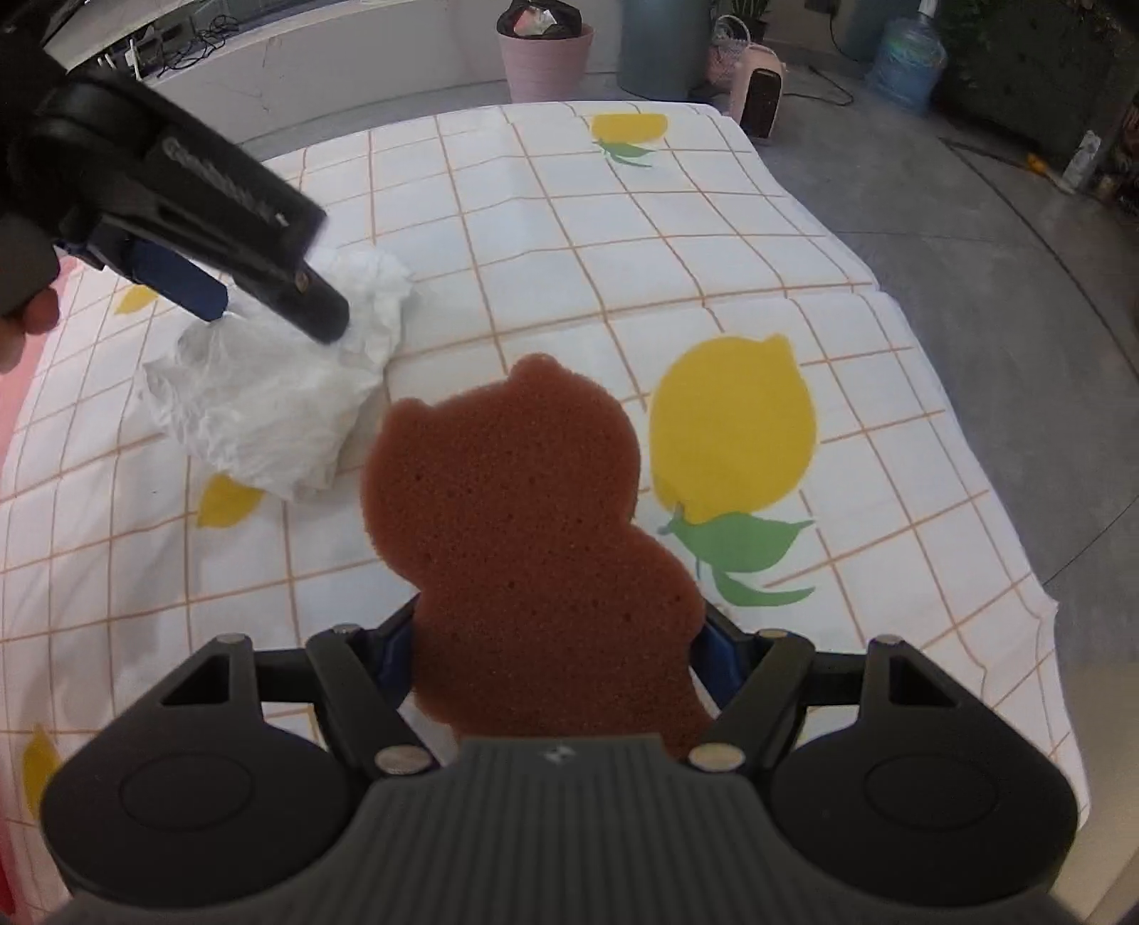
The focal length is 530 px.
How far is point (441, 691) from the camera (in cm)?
10.4
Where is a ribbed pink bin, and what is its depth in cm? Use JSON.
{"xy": [544, 60], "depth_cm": 86.8}
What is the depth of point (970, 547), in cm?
18.2
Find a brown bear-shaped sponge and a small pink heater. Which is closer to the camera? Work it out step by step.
Brown bear-shaped sponge: at (513, 526), depth ~ 11.2 cm
Small pink heater: at (758, 93), depth ~ 90.1 cm
Compare the depths: 11.2 < 90.1
Closer to the camera: brown bear-shaped sponge
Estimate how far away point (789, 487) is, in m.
0.191
